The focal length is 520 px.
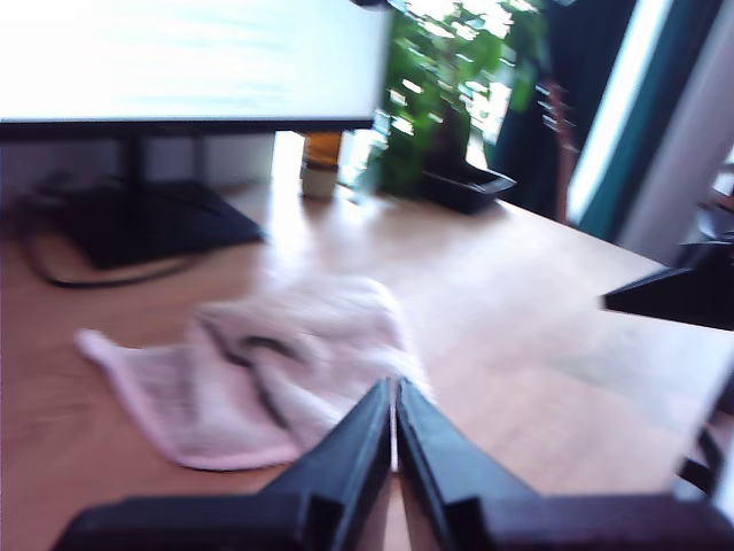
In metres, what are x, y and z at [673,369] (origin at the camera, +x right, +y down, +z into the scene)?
(0.279, 0.081, 0.487)

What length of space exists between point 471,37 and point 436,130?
13.0 cm

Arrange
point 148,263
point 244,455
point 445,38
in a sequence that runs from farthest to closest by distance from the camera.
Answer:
1. point 445,38
2. point 148,263
3. point 244,455

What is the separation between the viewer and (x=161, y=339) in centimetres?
39.3

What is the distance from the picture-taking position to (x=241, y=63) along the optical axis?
19.98 inches

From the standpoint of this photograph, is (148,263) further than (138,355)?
Yes

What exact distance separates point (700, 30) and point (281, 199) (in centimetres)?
169.5

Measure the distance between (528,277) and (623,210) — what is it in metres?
1.556

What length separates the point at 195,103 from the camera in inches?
19.36

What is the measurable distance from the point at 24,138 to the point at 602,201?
1875 mm

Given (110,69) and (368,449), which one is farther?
(110,69)

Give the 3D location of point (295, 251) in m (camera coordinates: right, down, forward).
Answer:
(-0.087, -0.032, 0.562)

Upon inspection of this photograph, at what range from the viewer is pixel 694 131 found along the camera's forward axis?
184.5cm

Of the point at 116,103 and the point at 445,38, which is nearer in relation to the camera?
the point at 116,103

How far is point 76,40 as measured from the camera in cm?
40.5

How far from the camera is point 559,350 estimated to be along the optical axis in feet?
1.578

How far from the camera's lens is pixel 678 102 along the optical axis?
1.781 m

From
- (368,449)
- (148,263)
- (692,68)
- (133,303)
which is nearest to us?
(368,449)

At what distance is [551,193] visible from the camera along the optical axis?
140.0 cm

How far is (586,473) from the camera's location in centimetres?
35.0

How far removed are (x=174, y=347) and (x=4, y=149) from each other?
29.5cm

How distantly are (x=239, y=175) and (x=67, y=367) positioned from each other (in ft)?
1.371

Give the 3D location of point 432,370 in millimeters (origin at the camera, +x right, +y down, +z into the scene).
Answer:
(47, 72, 420)
